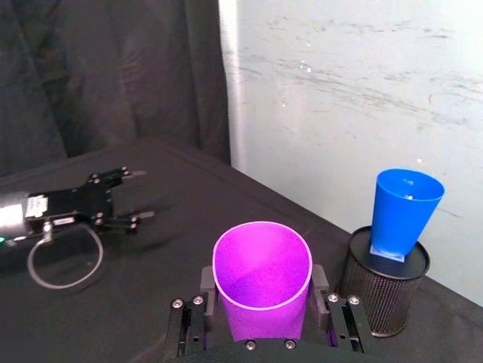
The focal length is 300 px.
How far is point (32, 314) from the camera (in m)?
0.377
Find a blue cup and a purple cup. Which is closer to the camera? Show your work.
Blue cup: pixel (423, 193), depth ≈ 31.6 cm
Purple cup: pixel (262, 259), depth ≈ 17.3 cm
Compare the depths: 17.3 < 31.6
Closer: purple cup
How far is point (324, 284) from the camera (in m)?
0.146
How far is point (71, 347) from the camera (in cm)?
34.0
